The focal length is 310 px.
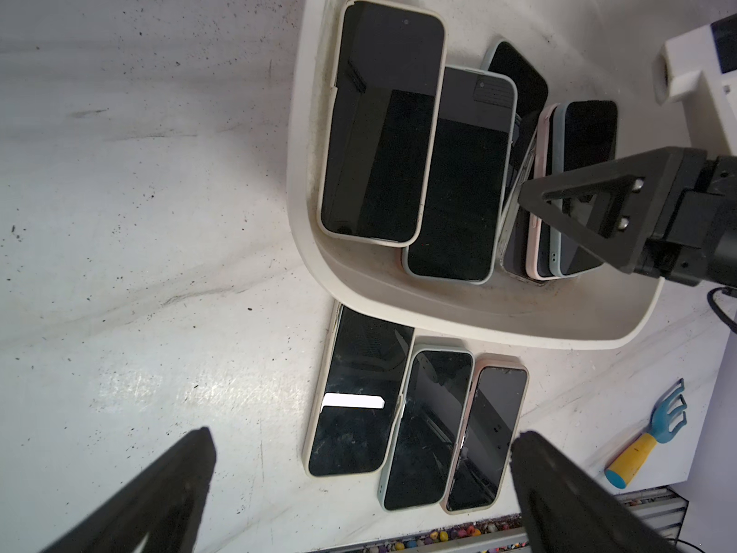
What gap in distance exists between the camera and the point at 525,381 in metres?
0.34

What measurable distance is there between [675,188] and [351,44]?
0.21 metres

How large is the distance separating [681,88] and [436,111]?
0.15 meters

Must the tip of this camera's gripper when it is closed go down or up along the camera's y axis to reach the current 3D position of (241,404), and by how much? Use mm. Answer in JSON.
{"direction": "down", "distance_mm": 39}

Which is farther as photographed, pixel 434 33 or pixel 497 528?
pixel 497 528

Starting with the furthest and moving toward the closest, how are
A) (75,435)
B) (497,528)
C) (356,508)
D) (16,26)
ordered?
1. (497,528)
2. (356,508)
3. (75,435)
4. (16,26)

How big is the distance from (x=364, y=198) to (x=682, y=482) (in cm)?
83.2

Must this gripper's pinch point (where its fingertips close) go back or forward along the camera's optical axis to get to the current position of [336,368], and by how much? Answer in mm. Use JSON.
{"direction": "forward", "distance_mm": 148}

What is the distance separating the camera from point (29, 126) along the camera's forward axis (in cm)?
16.2

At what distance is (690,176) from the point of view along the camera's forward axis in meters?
0.16

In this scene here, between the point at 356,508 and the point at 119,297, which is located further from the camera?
the point at 356,508

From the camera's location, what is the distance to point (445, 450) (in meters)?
0.31

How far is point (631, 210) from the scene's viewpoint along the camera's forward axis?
0.18 m

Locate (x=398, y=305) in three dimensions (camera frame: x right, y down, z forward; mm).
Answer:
(17, 15, 179)

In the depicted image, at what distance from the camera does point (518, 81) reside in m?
0.27

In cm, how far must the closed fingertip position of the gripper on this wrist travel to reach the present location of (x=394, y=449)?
20.9

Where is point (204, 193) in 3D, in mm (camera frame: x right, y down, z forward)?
(-106, -50, 199)

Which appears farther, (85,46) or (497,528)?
(497,528)

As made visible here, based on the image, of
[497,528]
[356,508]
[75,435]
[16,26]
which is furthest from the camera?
[497,528]

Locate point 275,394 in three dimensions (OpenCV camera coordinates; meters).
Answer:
(-0.071, 0.084, 0.238)

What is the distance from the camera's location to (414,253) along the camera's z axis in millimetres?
245

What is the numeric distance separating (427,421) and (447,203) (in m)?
0.19

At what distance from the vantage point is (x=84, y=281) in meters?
0.18

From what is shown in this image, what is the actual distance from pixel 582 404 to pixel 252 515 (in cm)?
40.7

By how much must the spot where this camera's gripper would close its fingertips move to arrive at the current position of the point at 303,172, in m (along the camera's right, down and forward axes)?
(-0.030, -0.095, 0.050)

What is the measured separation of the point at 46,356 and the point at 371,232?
0.21m

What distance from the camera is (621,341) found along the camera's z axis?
0.28m
